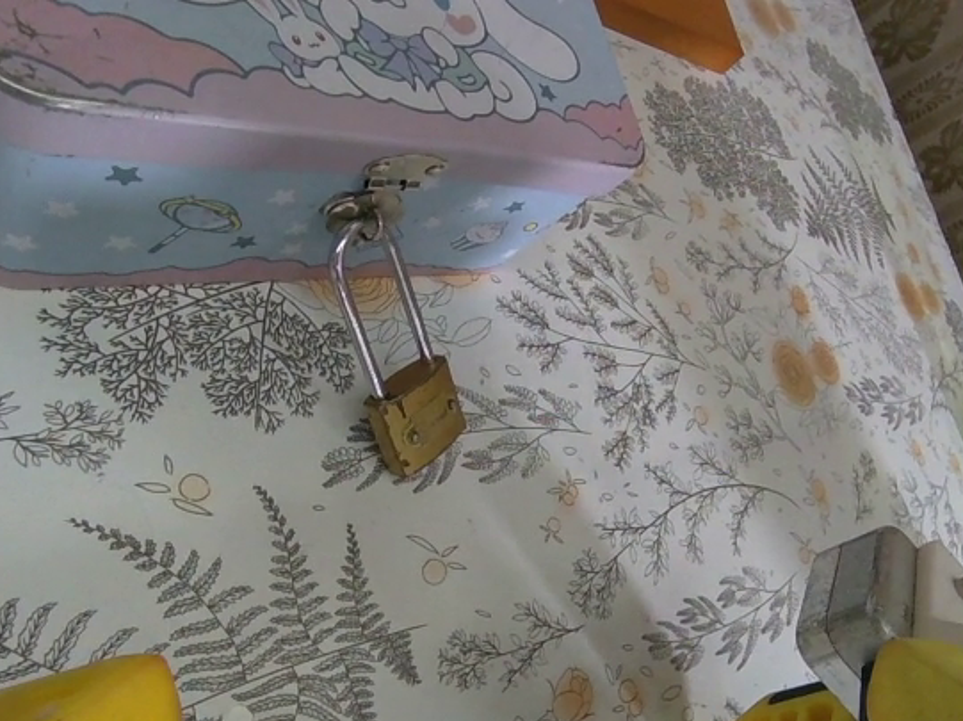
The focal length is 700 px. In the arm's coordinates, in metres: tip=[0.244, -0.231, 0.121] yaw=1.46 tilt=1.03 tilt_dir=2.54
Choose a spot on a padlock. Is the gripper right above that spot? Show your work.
Padlock: pixel (412, 415)
Spot straight below the gripper: (260, 703)
Offset right in the image ≈ 0.028 m
Offset up in the image ≈ 0.077 m
Image right, in the arm's axes = (cos(yaw), sin(yaw)) = (cos(1.46), sin(1.46)) = (0.111, 0.994)
Image up, in the arm's axes = (-sin(yaw), cos(yaw)) = (-0.994, 0.111)
Move = offset right · image right + offset up · image up = 0.028 · (0.111, 0.994) + 0.077 · (-0.994, 0.111) = (-0.073, 0.036) m
Goal = tip + move = (0.244, -0.231) + (-0.073, 0.036) = (0.171, -0.195) m
Length of the move = √((-0.073)² + 0.036²) = 0.081 m
Lined up (within 0.02 m)? 0.081 ≥ 0.02, so no
